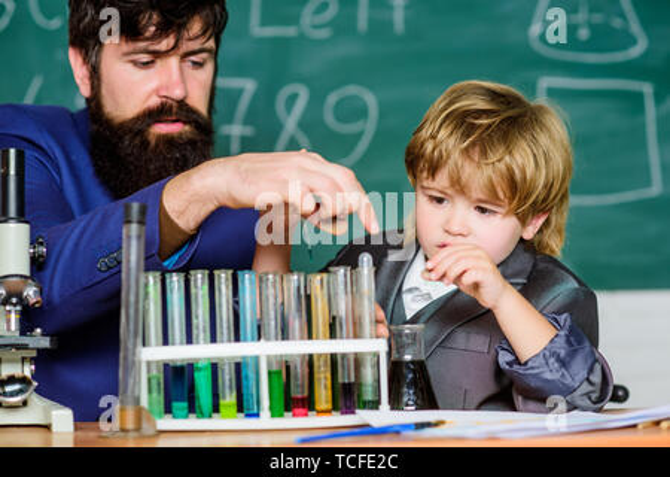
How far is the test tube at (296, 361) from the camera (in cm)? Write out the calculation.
Endpoints: (293, 272), (301, 417)
Actual span ≈ 15.2 cm
Span in pixels = sqrt((301 - 293)^2 + (417 - 272)^2) = 145 px
Focal length ≈ 1510 px
Depth = focal length * actual span / span in pixels = 1510 * 15.2 / 145 = 158.3 cm
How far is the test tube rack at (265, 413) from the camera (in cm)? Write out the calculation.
Endpoints: (142, 371), (386, 363)
Actual span ≈ 25.0 cm
Span in pixels = sqrt((386 - 142)^2 + (371 - 363)^2) = 244 px
Depth = focal length * actual span / span in pixels = 1510 * 25.0 / 244 = 154.7 cm
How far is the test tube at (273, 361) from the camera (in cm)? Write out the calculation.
Endpoints: (270, 273), (274, 417)
Actual span ≈ 15.0 cm
Span in pixels = sqrt((274 - 270)^2 + (417 - 273)^2) = 144 px
Depth = focal length * actual span / span in pixels = 1510 * 15.0 / 144 = 157.3 cm
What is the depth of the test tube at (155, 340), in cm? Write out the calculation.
Endpoints: (152, 272), (155, 419)
Actual span ≈ 15.4 cm
Span in pixels = sqrt((155 - 152)^2 + (419 - 272)^2) = 147 px
Depth = focal length * actual span / span in pixels = 1510 * 15.4 / 147 = 158.2 cm
